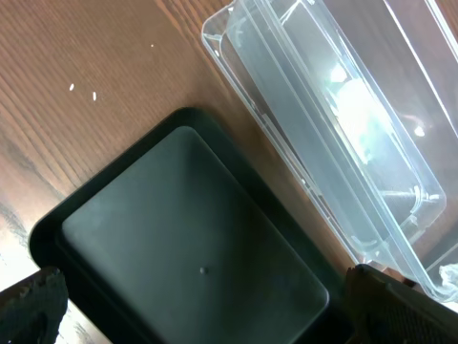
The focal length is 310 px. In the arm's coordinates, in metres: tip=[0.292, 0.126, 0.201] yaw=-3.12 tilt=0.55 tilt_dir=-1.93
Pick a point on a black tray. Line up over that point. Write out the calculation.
Black tray: pixel (182, 220)
Spot straight below the gripper: (154, 219)
Gap right in the image ≈ 0.028 m
Gap up in the image ≈ -0.002 m
Image right, in the arm's axes = (cos(yaw), sin(yaw)) = (cos(-3.12), sin(-3.12)) = (-1.000, -0.022)
Image up, in the arm's axes = (-sin(yaw), cos(yaw)) = (0.022, -1.000)
Move = gap right × image right + gap up × image up = 0.028 × (-1.000, -0.022) + (-0.002) × (0.022, -1.000) = (-0.028, 0.001) m
Goal = tip + move = (0.292, 0.126) + (-0.028, 0.001) = (0.264, 0.127) m
Length of the move = √((-0.028)² + 0.001²) = 0.028 m
Lined up before the move (within 0.02 m)? 0.028 ≥ 0.02, so no
